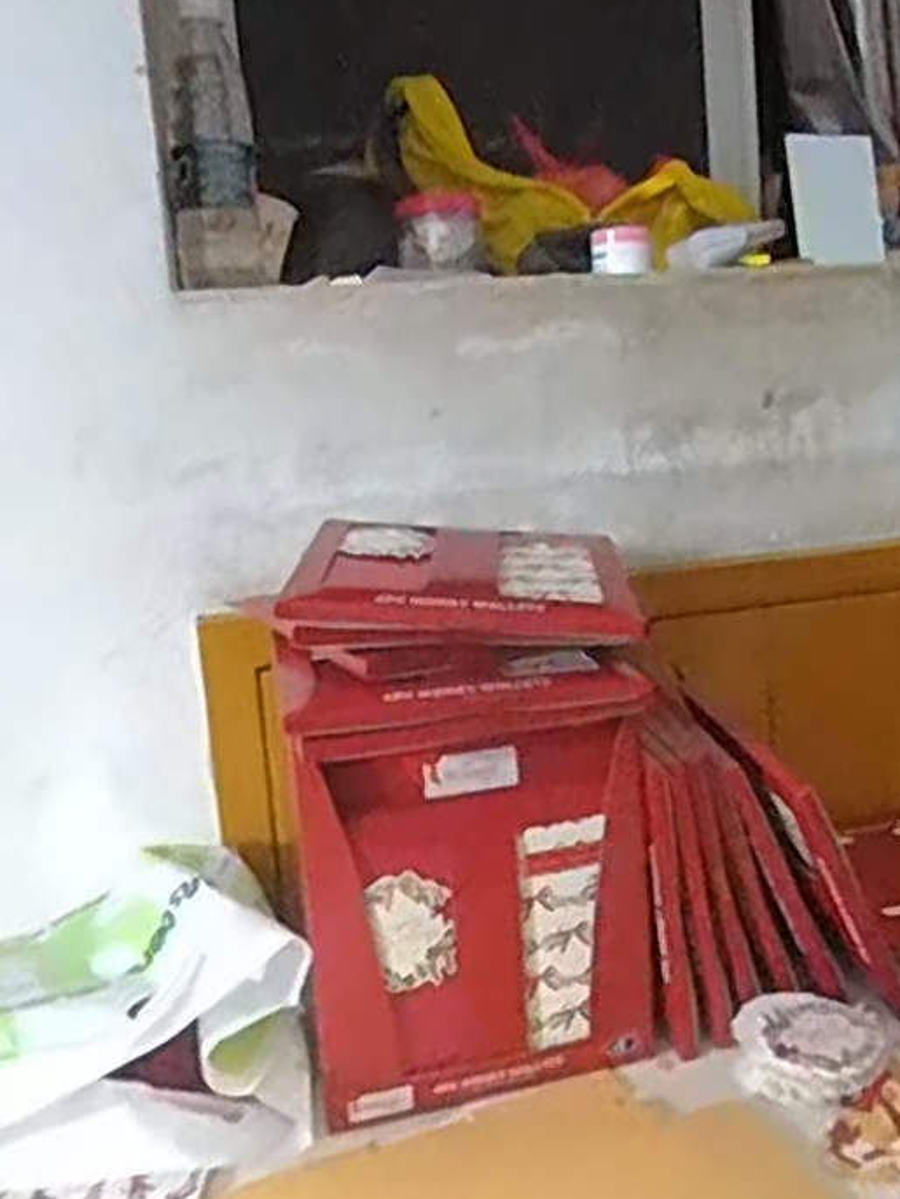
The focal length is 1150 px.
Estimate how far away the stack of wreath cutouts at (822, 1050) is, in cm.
69.7
